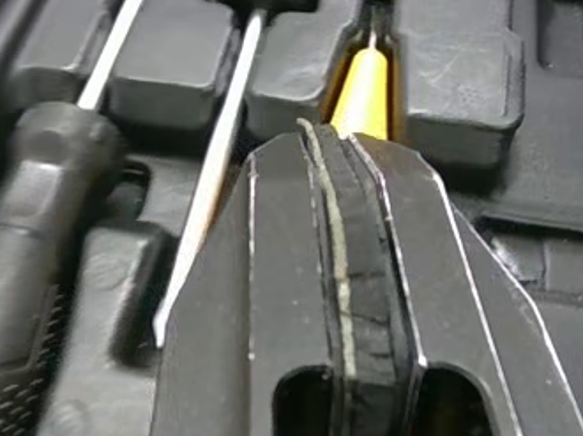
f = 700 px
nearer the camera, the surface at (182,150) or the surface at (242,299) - the surface at (242,299)
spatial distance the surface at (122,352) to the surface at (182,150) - 4.6 centimetres
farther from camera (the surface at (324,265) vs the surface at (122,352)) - the surface at (122,352)
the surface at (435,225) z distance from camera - 6.9 centimetres
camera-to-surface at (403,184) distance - 7.4 centimetres
